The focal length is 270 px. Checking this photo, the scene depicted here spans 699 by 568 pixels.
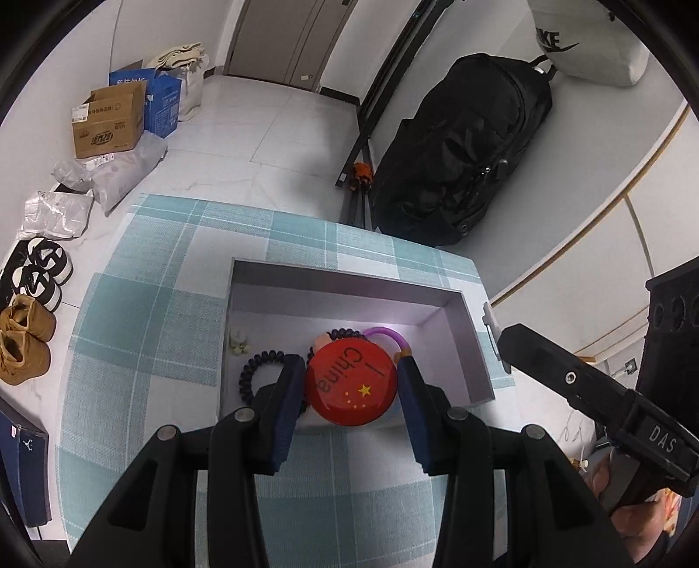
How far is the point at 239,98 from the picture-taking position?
4.251ft

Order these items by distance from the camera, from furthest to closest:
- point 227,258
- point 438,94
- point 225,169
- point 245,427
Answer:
1. point 225,169
2. point 438,94
3. point 227,258
4. point 245,427

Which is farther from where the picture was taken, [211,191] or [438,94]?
[211,191]

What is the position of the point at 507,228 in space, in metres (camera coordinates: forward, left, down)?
(0.406, -0.280, -0.123)

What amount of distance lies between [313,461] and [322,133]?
1591mm

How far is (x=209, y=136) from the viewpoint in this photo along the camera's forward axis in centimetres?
96.9

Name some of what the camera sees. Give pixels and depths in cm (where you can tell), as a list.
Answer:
- grey open box (350, 289): 19.2 cm
- purple ring (386, 331)
- red round badge (351, 382): 11.4 cm
- black backpack (458, 153): 35.0 cm
- black spiral hair tie (257, 371)

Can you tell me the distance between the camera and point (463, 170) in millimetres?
367

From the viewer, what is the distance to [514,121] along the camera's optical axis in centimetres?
27.3

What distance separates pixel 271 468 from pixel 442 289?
183 mm

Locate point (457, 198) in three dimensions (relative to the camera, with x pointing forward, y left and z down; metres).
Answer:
(0.406, -0.182, -0.167)

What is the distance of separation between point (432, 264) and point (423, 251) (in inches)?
0.83

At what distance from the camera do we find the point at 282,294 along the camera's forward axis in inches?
7.33

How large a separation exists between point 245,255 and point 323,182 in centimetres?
94.5

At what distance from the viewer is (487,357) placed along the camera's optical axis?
0.896ft

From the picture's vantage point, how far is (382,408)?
0.108m

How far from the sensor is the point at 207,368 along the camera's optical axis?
0.165 meters

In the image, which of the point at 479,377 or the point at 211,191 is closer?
the point at 479,377
